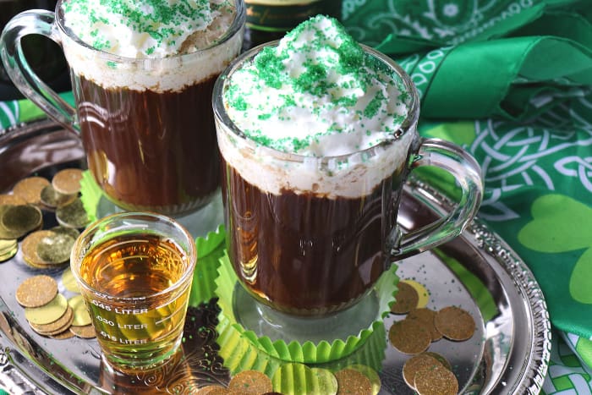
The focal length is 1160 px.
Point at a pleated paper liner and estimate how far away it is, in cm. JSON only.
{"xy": [295, 347], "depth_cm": 49.0}
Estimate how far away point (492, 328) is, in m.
0.520
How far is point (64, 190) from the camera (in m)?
0.578
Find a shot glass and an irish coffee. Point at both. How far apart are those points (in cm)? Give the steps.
Shot glass: pixel (136, 285), depth ~ 50.9 cm
Irish coffee: pixel (313, 168), depth ~ 42.7 cm
Difference across the image ~ 9.1 cm
Depth difference = 50.9 - 42.7 = 8.2 cm
Distance = sqrt(difference across the image**2 + depth difference**2) = sqrt(9.1**2 + 8.2**2) = 12.2 cm
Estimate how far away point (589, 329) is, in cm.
51.3
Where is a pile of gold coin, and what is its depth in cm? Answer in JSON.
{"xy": [53, 309], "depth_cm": 51.8}
